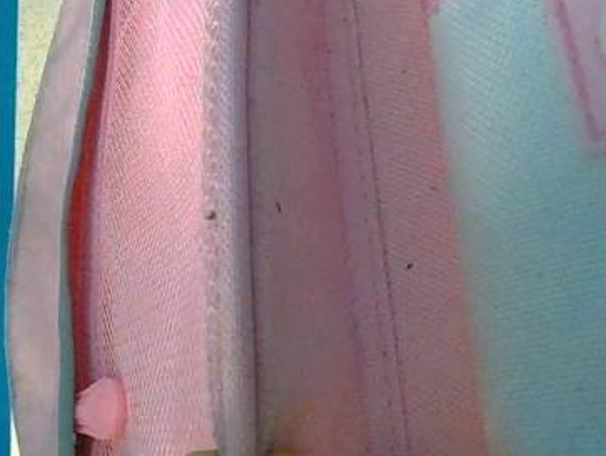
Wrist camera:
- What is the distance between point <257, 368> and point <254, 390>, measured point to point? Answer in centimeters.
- 0.3 centimeters
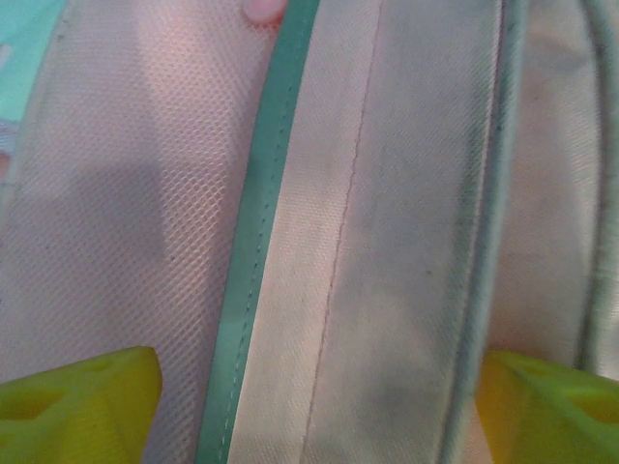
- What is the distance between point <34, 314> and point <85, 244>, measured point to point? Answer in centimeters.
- 2.4 centimeters
